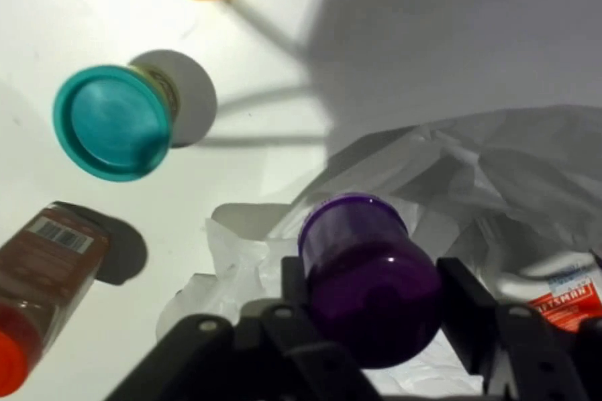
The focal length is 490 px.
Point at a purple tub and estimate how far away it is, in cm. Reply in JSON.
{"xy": [368, 290], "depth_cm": 15.1}
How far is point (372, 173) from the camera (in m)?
0.223
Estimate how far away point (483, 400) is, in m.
0.098
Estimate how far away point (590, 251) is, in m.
0.211
